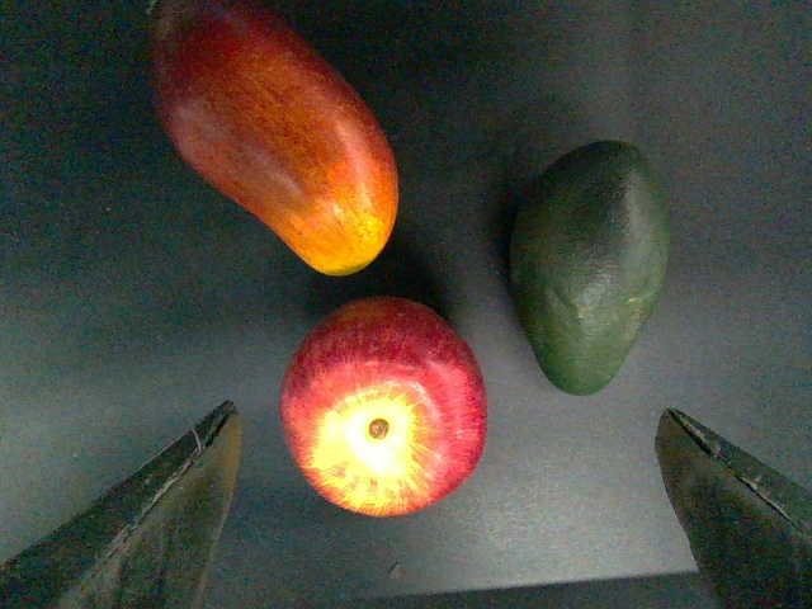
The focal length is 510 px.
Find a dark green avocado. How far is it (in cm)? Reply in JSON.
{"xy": [590, 267], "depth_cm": 17.1}
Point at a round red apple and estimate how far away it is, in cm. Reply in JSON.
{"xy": [383, 406], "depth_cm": 16.4}
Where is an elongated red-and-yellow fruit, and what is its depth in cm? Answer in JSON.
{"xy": [281, 127], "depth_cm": 17.1}
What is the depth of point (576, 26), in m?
0.218
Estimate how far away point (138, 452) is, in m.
0.246
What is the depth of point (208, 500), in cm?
8.5
